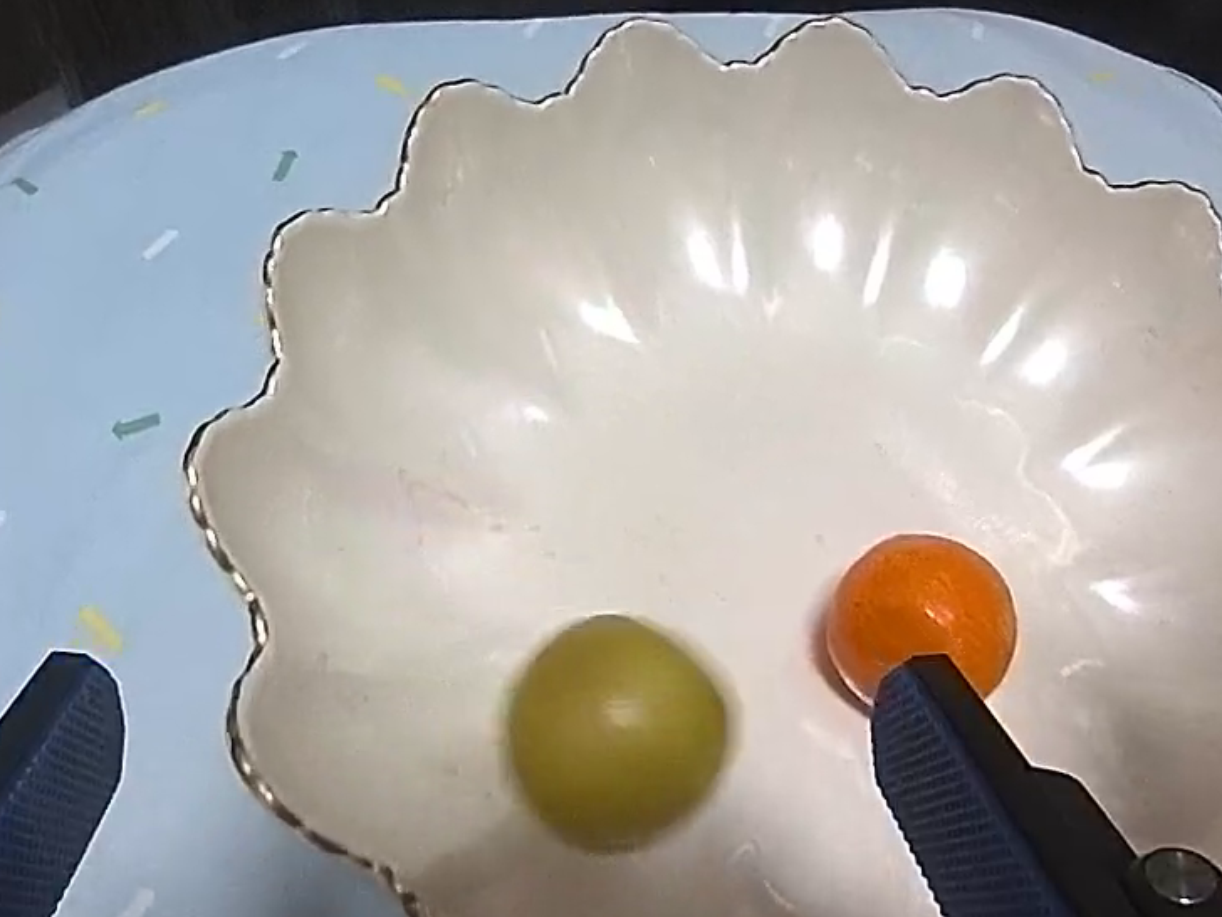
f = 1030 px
Between the green fruit and the white scalloped bowl, the nearer to the camera turns out to be the green fruit.
The real width of the green fruit is roughly 5 cm.
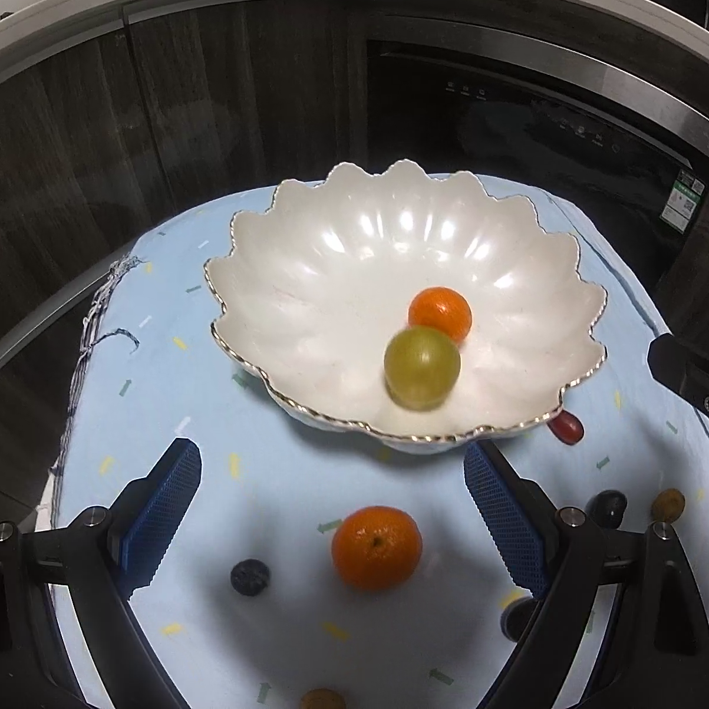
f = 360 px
Between the white scalloped bowl and the green fruit, the nearer to the camera turns out to be the green fruit.
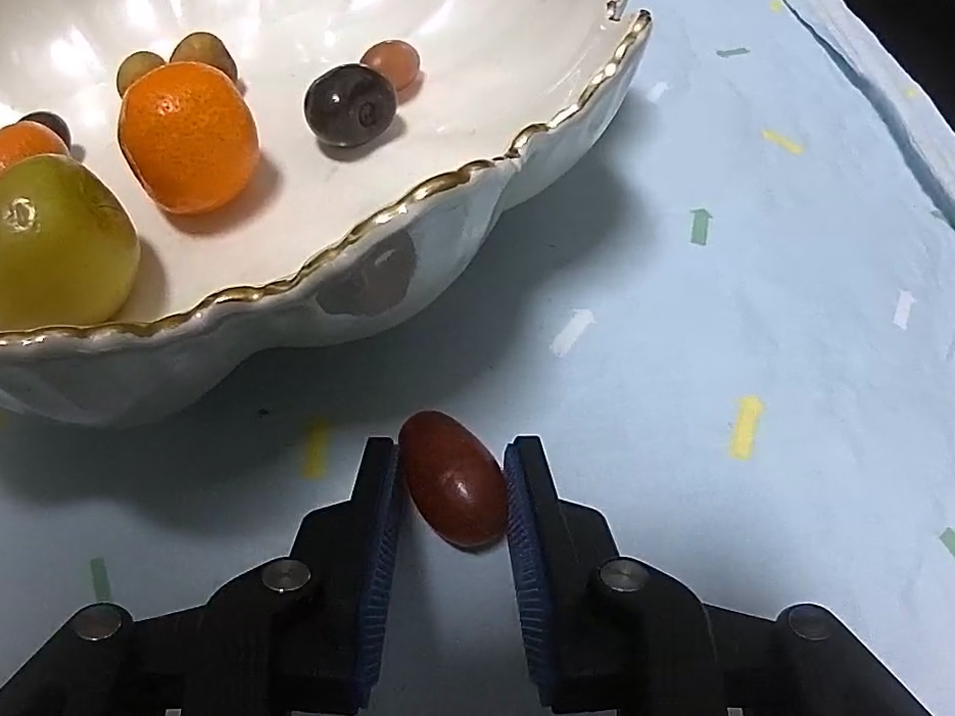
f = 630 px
Between the green round fruit at (53, 252) and the white scalloped bowl, the nearer to the camera turns out to be the green round fruit.
